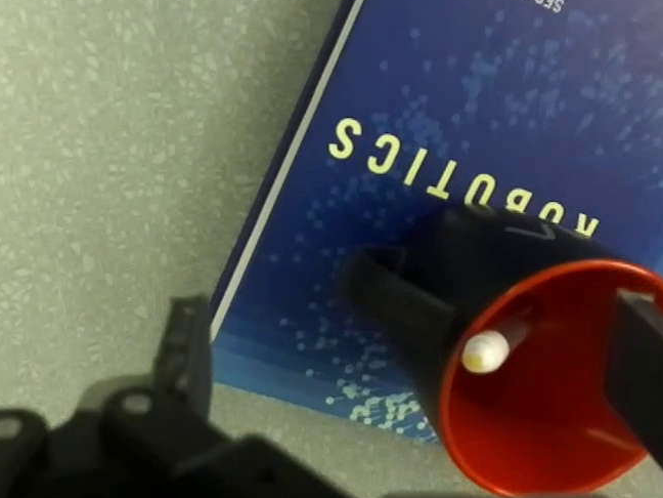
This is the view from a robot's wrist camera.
Please tell me the depth of the point at <523, 207> as seen from the camera. Use centimeters. Tell me briefly. The camera is 32.0 centimetres from the point at <523, 207>.
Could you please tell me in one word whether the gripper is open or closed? Open
Please estimate how far the point at <262, 295> lies from the handle seen at <398, 300>. Use centimeters. Tell me briefly. Somewhere around 8.1 centimetres.
Tell me which of the handle seen at <398, 300> and the point at <234, 198> is more distant from the lens. Tell me briefly. The point at <234, 198> is further.
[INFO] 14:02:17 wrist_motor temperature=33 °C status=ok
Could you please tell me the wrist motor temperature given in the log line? 33 °C
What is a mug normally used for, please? A mug is normally used for drinking hot drinks such as coffee or tea.
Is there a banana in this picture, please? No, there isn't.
What's the camera's distance to the point at <386, 139> (centimeters)? Tell me briefly. 29.4 centimetres from the camera.
